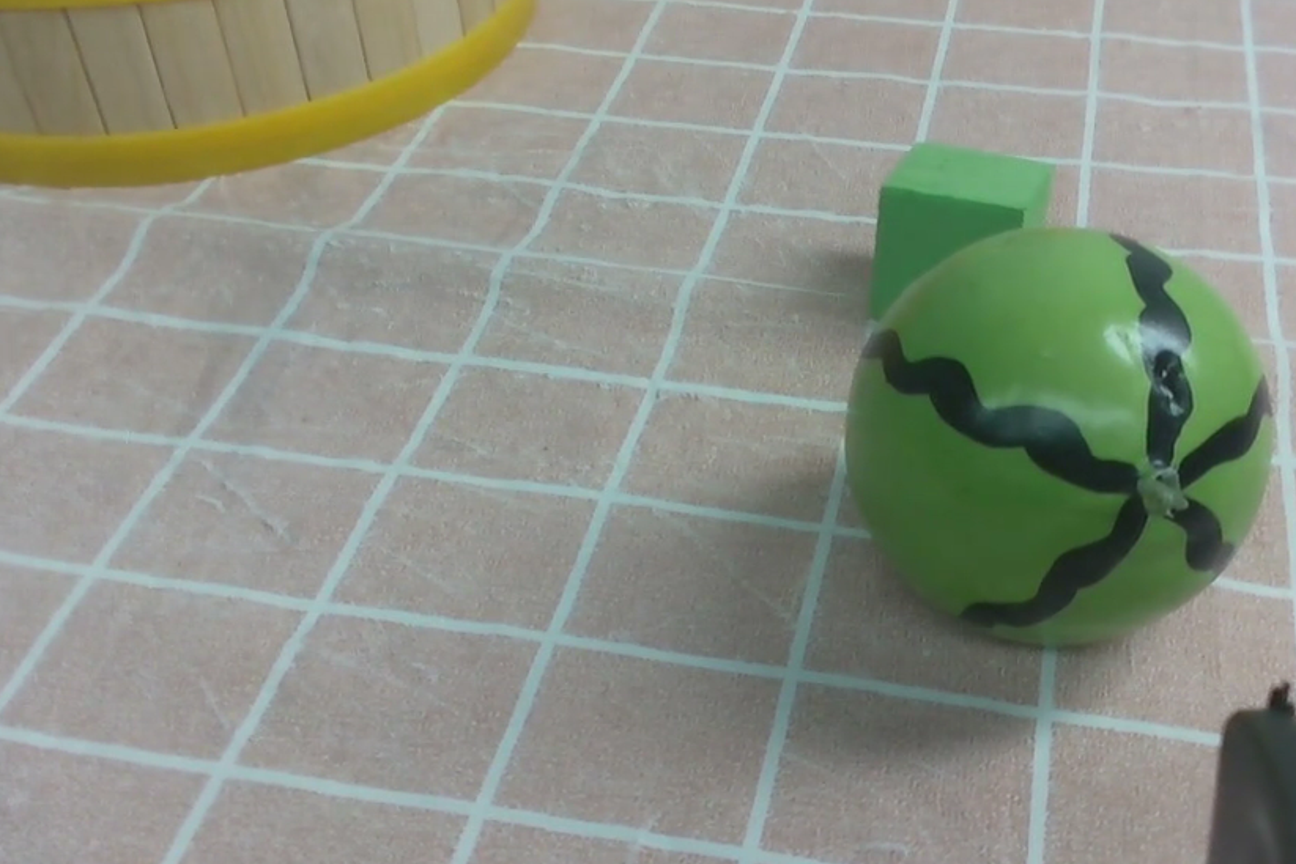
Question: How wide is the toy watermelon where the fingers would close on it?
Answer: 0.072 metres

Question: i need the depth for the toy watermelon
Answer: 0.228 metres

